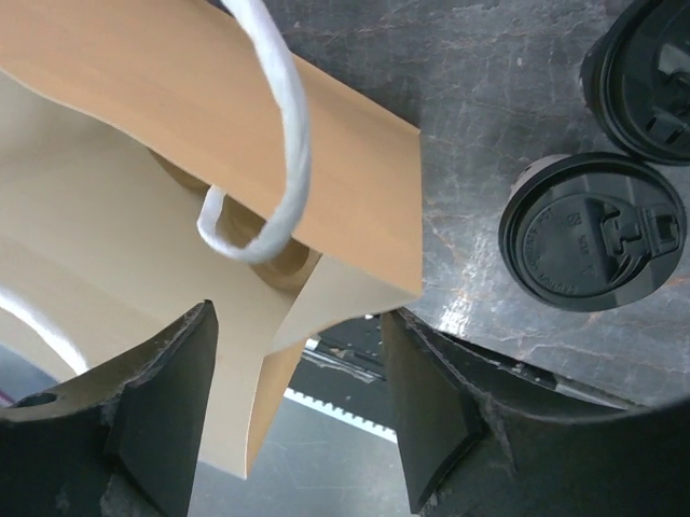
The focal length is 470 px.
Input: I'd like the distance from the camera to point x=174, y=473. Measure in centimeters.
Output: 9.7 centimeters
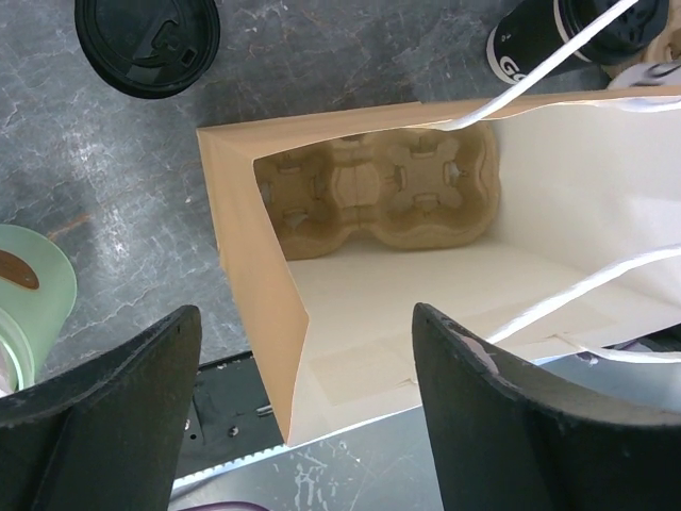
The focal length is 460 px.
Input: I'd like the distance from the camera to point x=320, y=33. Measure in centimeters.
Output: 39.2 centimeters
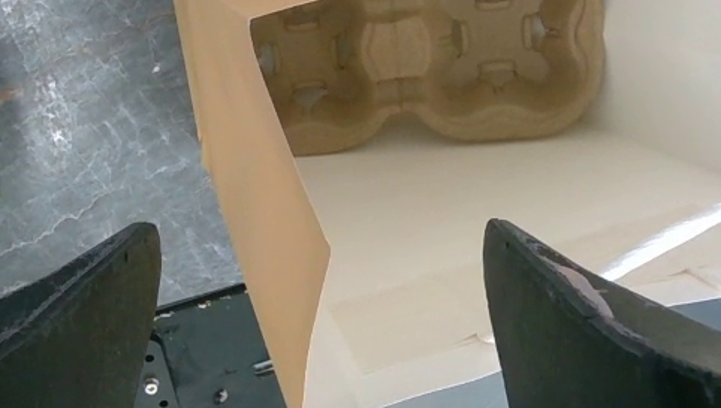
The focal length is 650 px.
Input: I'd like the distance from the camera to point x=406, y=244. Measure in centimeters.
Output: 26.5 centimeters
